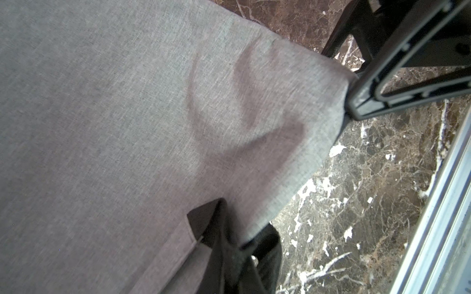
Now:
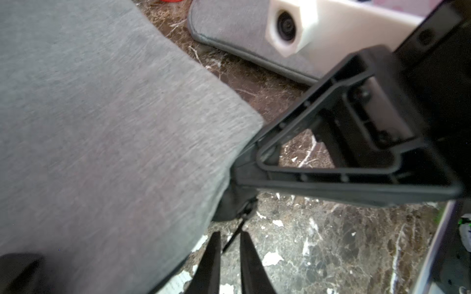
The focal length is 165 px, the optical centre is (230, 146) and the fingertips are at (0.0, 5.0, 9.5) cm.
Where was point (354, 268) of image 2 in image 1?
[407, 132]
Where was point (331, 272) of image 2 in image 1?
[387, 142]
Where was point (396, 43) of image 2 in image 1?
out of view
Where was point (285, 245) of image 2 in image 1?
[345, 136]
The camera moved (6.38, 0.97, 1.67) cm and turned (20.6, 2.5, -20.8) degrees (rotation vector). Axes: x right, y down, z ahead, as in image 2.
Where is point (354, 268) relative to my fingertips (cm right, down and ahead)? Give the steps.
In image 1: (407, 132)
Lens distortion: small
With the camera's turn undone = (407, 132) rotated by (-20.6, -2.5, 20.8) degrees = (392, 259)
Shift in x = 392 - 354 = 38 px
Pixels from centre = 392 - 230 = 162 px
Depth = (focal length * move right - pixels from centre * move ahead) / shift = (165 * 6.38 - 162 * 1.67) / 38 = (1052.7 - 270.54) / 38 = 782.16 / 38 = 20.6 cm
Right of the camera ≈ 15.6 cm
Down from the camera ≈ 14.3 cm
From the fingertips = (right, down, depth) - fingertips = (15.6, 14.3, 20.6) - (0.0, 5.0, 9.5) = (15.6, 9.3, 11.1) cm
Between the fingers? no
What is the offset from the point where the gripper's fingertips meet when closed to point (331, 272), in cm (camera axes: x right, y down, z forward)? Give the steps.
In image 1: (387, 142)
Lens distortion: small
With the camera's turn undone = (387, 142) rotated by (-20.6, -2.5, 20.8) degrees = (372, 263)
Shift in x = 372 - 331 = 41 px
Pixels from centre = 372 - 230 = 142 px
Depth = (focal length * move right - pixels from centre * move ahead) / shift = (165 * 6.38 - 142 * 1.67) / 41 = (1052.7 - 237.14) / 41 = 815.56 / 41 = 19.9 cm
Right of the camera ≈ 12.2 cm
Down from the camera ≈ 14.3 cm
From the fingertips = (right, down, depth) - fingertips = (12.2, 14.3, 19.9) - (0.0, 5.0, 9.5) = (12.2, 9.3, 10.4) cm
Between the fingers? no
